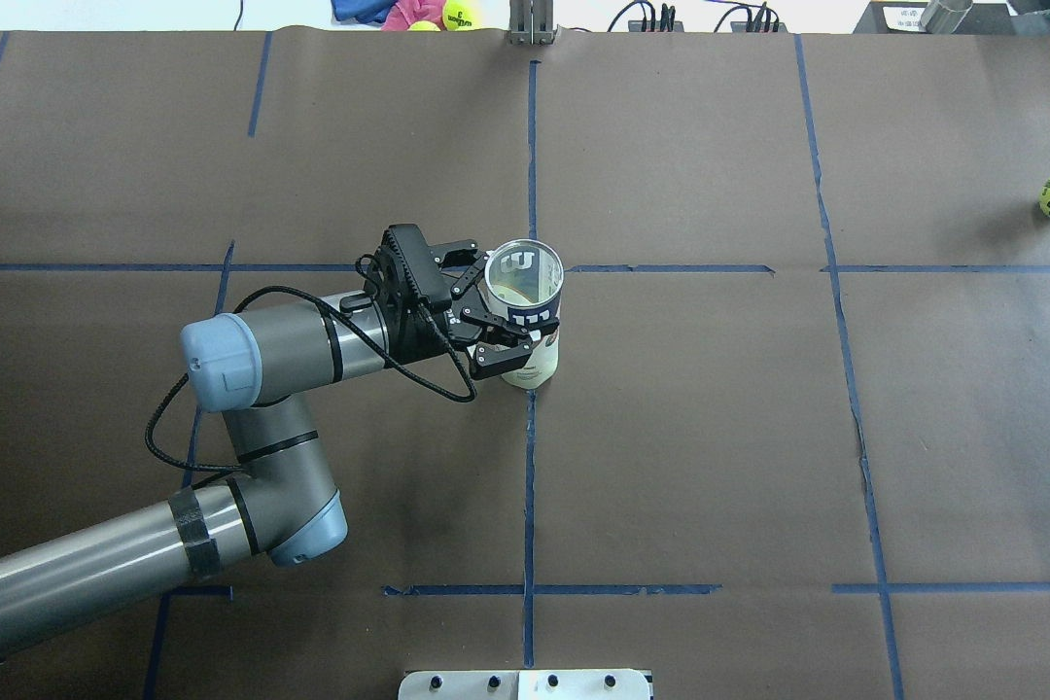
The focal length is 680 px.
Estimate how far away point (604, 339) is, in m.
0.862
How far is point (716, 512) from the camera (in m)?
0.789
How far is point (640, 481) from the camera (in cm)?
79.9
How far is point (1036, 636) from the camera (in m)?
0.742
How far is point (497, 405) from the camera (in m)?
0.828
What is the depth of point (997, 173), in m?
0.954
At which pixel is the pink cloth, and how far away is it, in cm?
(403, 14), 116.0 cm
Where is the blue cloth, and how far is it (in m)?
(372, 11), 1.170 m
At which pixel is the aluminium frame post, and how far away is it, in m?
(531, 21), 0.990 m
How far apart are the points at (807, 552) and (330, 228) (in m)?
0.723
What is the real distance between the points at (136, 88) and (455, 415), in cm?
69.4
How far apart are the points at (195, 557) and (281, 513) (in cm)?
7.4
